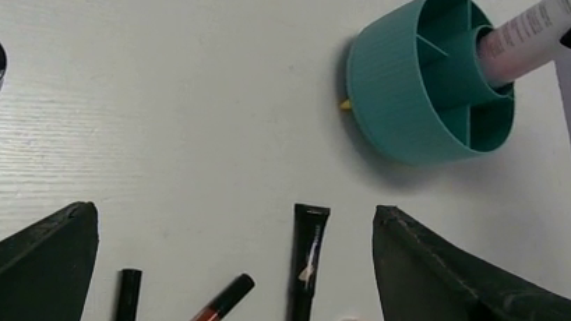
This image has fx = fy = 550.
<question>If I put my fingers on the left side of the teal cup, from the camera's view, are they between the teal cup and the black cap at (226,300)?</question>
<answer>yes</answer>
<question>If this photo were turned upside down, which would then appear lower in it: the black cap at (226,300) or the teal cup?</question>
<answer>the teal cup</answer>
<question>Which side of the photo is the teal cup not on, right or left?</question>
<answer>left</answer>
<question>If the picture loses rows of pixels from its bottom, does the teal cup outlast the black cap at (226,300)?</question>
<answer>yes</answer>
